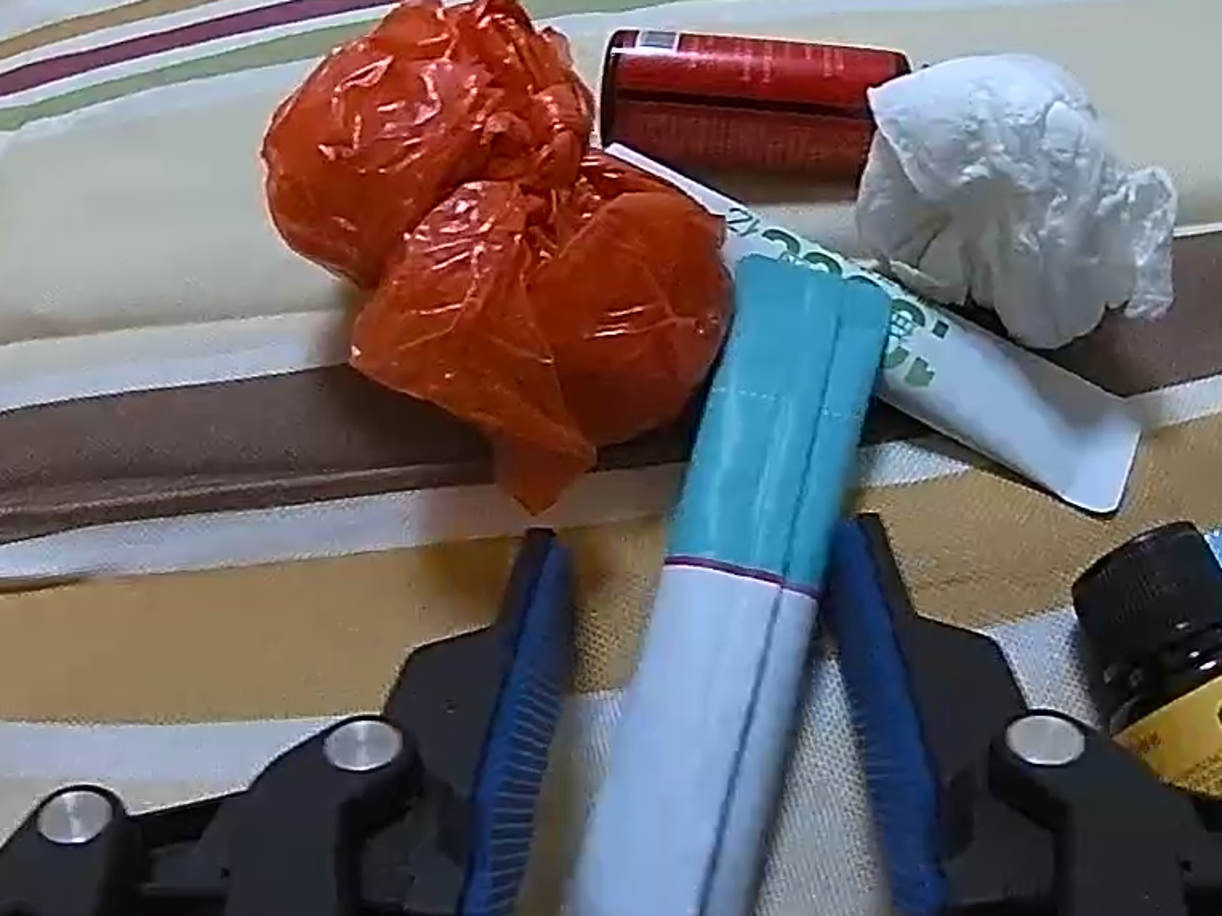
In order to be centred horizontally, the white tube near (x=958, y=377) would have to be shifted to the left.
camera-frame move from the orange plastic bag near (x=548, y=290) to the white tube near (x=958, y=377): 6 cm right, 1 cm down and 2 cm forward
